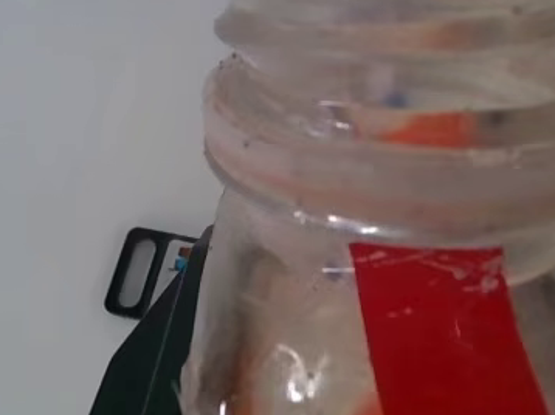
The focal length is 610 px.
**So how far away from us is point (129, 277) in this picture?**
55.0 cm

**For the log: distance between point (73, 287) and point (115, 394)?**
50.4 cm

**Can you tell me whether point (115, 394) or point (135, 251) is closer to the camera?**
Point (115, 394)

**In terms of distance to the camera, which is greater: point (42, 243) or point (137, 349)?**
Point (42, 243)

